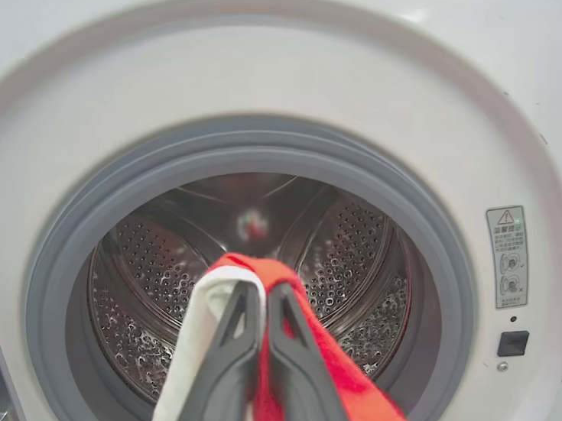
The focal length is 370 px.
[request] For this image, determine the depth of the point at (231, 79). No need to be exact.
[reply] 18 centimetres
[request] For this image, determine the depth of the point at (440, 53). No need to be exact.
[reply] 17 centimetres
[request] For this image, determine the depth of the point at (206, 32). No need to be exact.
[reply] 17 centimetres
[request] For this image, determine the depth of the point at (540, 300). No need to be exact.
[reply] 22 centimetres
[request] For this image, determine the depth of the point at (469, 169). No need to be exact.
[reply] 20 centimetres
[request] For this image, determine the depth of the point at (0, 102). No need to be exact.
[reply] 16 centimetres
